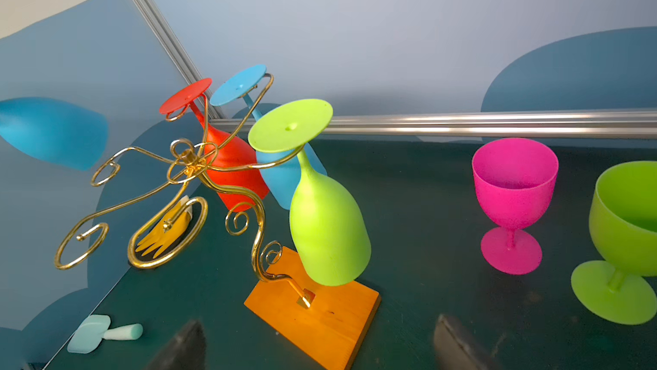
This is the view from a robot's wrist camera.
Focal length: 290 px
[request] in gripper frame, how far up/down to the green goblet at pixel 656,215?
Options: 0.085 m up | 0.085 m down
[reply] 0.085 m down
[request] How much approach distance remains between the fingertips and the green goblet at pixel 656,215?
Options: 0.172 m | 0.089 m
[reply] 0.172 m
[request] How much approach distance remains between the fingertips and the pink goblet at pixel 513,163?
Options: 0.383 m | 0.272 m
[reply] 0.272 m
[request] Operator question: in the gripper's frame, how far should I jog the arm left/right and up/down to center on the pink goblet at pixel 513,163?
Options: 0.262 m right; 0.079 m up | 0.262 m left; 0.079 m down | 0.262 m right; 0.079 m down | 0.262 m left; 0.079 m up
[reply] 0.262 m right; 0.079 m down
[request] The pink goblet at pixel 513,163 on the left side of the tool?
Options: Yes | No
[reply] No
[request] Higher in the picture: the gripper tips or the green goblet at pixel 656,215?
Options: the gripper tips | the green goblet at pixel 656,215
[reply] the green goblet at pixel 656,215
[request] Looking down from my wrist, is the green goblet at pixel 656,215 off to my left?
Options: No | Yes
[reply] No
